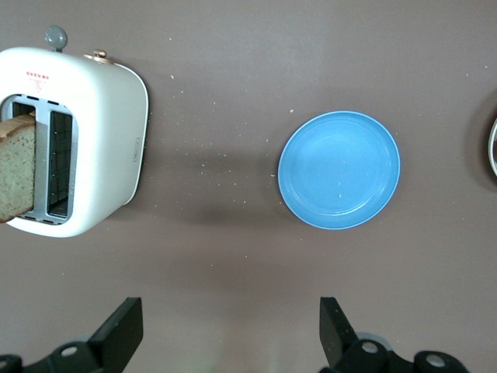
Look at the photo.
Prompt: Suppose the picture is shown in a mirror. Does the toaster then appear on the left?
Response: no

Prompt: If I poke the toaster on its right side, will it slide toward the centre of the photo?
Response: no

